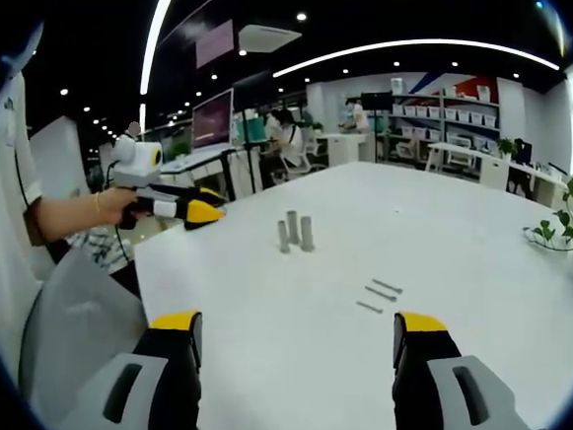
I need to know: is the spot at pixel (418, 320) over 0.18 m from the camera? Return JSON.
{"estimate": false}
From the camera, how far is the spot at pixel (130, 148), in metres? Return JSON.
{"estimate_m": 0.221}
I want to know how far the spot at pixel (244, 365) is from the camera. (Unit: metres) Return JSON.
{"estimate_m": 0.187}
Which is nearer to us in this shot, the spot at pixel (166, 113) or the spot at pixel (221, 248)? Return JSON.
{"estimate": "spot at pixel (221, 248)"}
For this image, determine the depth of the spot at pixel (433, 107). (Unit: metres) Return JSON.
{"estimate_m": 3.518}
How far off is the spot at pixel (374, 373) from whoever took this picture, in metres? Return JSON.
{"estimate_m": 0.157}
In the actual world, the spot at pixel (418, 320) is how far from the spot at pixel (244, 365), in metres? Return JSON.
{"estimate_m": 0.187}
